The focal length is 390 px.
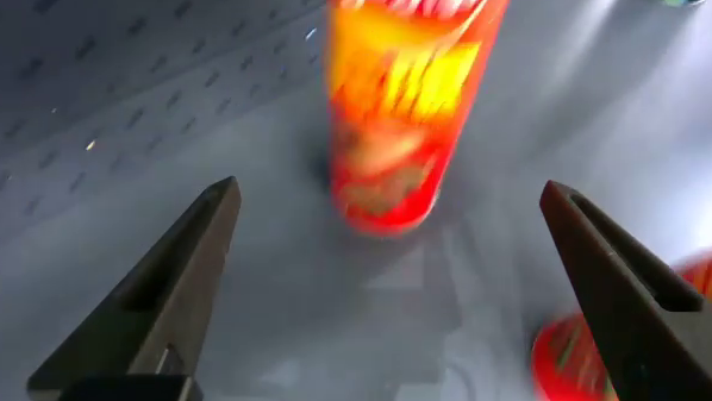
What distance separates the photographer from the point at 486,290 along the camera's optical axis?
217 mm

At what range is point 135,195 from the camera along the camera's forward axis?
25.4 centimetres

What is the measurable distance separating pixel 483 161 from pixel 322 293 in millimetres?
140

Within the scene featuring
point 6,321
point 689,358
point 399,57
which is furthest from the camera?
point 6,321

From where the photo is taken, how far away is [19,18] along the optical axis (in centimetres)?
18.2

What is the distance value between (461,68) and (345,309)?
0.140 m

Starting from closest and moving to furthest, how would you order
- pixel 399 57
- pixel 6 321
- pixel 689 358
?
pixel 689 358, pixel 399 57, pixel 6 321

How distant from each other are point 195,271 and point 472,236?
0.181 metres

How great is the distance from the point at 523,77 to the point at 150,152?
28.2 cm

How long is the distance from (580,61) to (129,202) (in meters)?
0.353

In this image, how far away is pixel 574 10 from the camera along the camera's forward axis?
0.345m

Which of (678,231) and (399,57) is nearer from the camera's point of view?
(399,57)

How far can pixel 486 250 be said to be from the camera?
0.229 meters

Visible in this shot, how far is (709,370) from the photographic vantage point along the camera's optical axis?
0.210 feet

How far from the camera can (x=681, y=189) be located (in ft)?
0.812

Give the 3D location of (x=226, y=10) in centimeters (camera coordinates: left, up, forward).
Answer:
(7.8, 11.5, 23.8)

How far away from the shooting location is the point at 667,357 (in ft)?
0.236

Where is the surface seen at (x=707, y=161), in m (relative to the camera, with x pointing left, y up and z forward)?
(-0.241, 0.027, 0.259)

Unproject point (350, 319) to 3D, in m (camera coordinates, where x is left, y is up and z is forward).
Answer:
(0.003, -0.066, 0.212)

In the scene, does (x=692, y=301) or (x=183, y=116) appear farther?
(x=183, y=116)

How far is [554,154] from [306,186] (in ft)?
0.561

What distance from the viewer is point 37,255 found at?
23.4 centimetres
